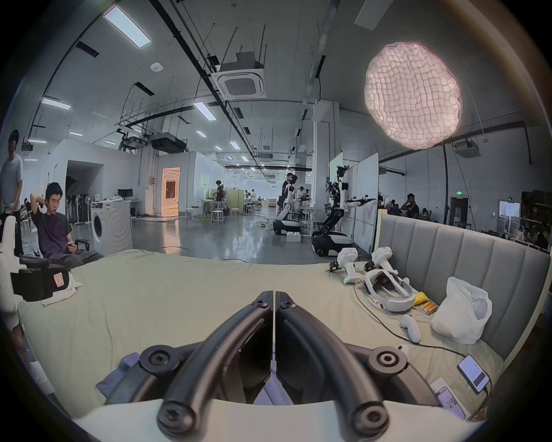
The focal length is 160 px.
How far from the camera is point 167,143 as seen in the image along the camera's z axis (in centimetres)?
526.8

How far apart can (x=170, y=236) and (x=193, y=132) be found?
5384 mm

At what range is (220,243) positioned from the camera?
323.0 cm

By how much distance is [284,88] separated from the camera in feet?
14.558

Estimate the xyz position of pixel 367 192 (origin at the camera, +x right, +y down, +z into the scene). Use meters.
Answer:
(1.683, -0.530, 2.694)

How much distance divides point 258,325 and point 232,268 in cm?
92.2

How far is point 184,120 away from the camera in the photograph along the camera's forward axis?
5440 mm

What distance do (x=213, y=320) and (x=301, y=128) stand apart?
24.035 feet

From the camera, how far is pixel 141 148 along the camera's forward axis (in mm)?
5196

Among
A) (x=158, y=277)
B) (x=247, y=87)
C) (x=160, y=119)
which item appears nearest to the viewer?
(x=158, y=277)

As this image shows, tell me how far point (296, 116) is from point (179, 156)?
5404 mm

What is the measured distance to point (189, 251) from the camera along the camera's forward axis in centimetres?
250.6

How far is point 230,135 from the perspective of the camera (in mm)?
6428

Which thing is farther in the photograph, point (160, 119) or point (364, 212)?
point (160, 119)

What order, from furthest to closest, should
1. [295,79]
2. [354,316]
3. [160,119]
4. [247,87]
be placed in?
[160,119]
[295,79]
[247,87]
[354,316]

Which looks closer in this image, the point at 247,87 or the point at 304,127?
the point at 247,87

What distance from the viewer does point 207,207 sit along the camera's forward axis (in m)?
6.514

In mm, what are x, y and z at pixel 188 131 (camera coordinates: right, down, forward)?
(-4005, -4090, 6007)

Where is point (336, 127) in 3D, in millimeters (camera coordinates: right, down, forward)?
(2367, -3670, 5428)

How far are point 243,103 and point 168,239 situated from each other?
5763 millimetres

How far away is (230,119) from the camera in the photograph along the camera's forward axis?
4.633 meters

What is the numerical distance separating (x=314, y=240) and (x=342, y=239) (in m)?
0.471

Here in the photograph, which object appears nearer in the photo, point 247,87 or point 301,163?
point 247,87
